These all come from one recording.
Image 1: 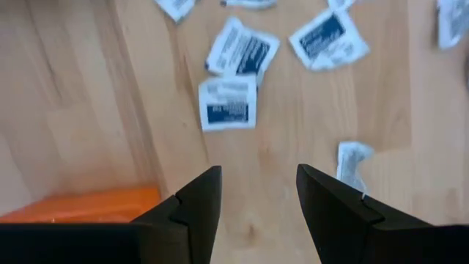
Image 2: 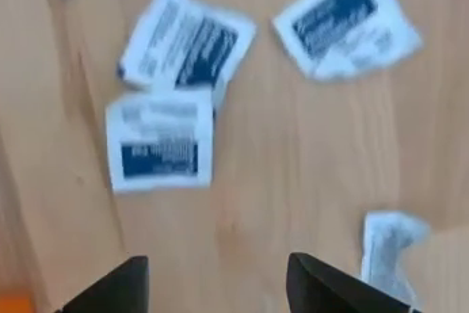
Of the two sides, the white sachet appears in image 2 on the right.
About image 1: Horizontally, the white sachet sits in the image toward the right.
